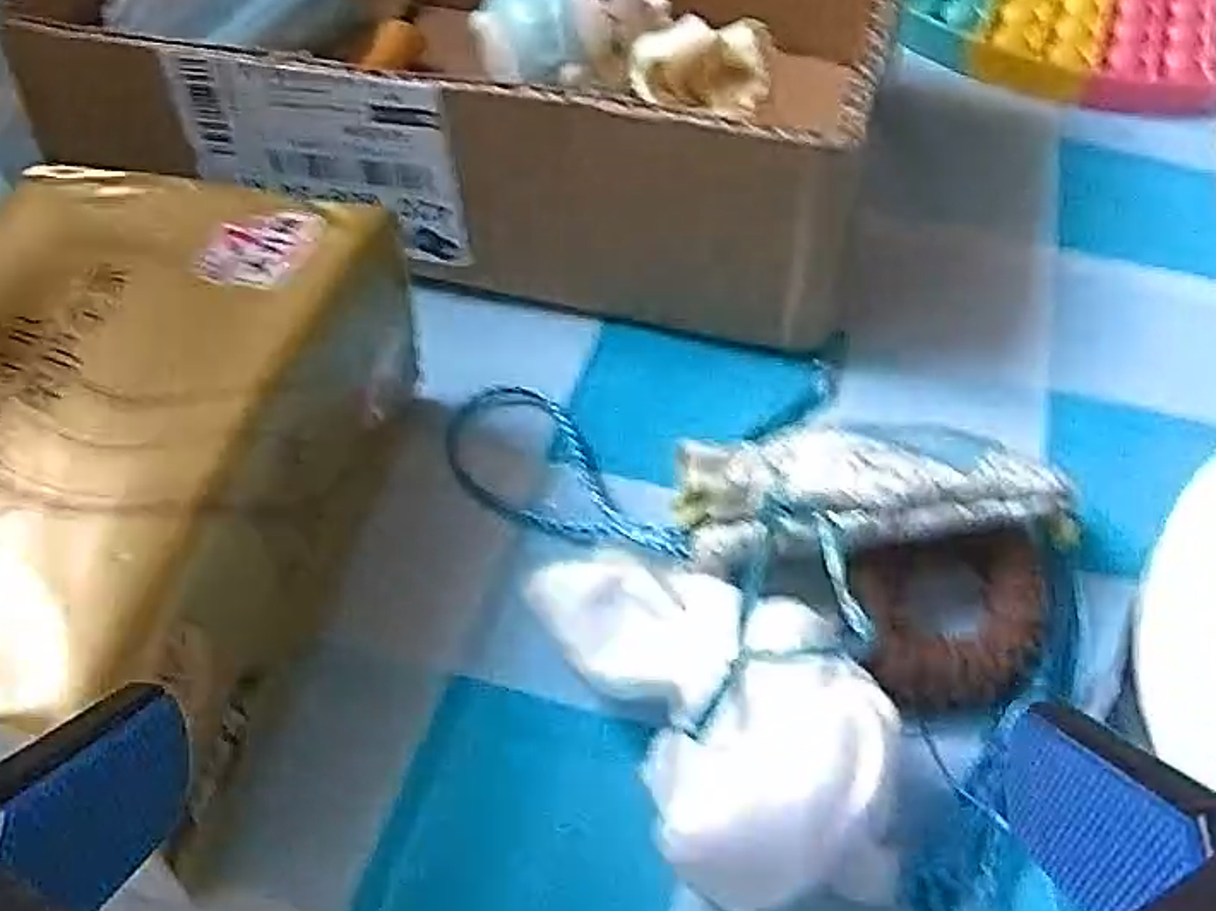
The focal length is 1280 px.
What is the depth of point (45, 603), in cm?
18.7
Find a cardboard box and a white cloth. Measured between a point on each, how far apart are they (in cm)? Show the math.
Cardboard box: pixel (603, 204), depth ~ 28.5 cm
White cloth: pixel (774, 807), depth ~ 18.7 cm
Difference in the image plane ~ 11.0 cm
Depth difference = 28.5 - 18.7 = 9.8 cm
Distance = sqrt(difference in the image plane**2 + depth difference**2) = sqrt(11.0**2 + 9.8**2) = 14.7 cm
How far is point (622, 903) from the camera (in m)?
0.214
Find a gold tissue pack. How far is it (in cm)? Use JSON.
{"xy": [108, 459], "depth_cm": 20.6}
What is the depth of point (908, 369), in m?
0.305
